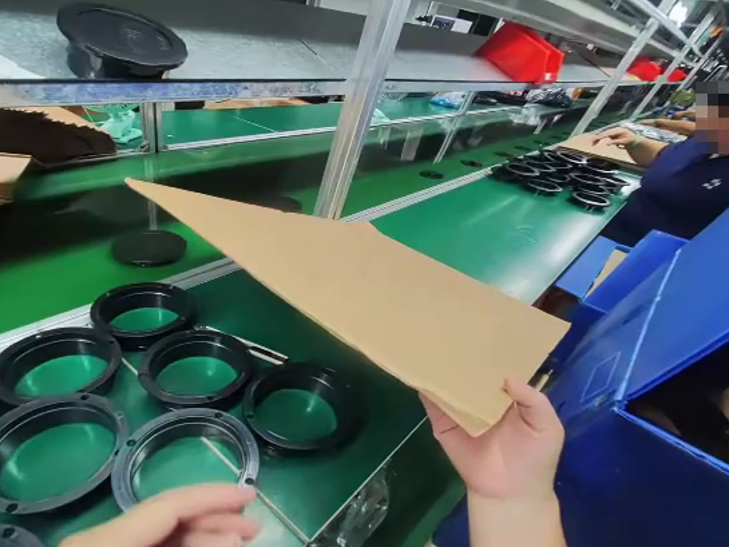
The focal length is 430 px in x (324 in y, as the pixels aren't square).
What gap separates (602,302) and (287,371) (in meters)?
0.695

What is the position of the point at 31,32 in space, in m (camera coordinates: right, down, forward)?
(-0.348, -0.336, 0.379)

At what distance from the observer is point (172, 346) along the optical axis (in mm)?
488

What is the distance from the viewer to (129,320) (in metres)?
0.554

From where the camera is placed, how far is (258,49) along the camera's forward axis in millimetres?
599

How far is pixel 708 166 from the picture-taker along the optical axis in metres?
1.330

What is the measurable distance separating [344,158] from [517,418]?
0.569m

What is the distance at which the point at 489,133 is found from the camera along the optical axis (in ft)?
11.992

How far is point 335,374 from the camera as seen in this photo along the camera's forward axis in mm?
496

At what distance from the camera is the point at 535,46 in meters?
1.200

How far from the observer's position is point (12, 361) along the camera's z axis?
419mm

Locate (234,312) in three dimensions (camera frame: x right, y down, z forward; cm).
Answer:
(-18.3, 7.0, 58.4)

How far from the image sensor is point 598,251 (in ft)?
3.992

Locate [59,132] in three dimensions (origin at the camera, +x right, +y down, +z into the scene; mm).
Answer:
(-722, -443, 895)
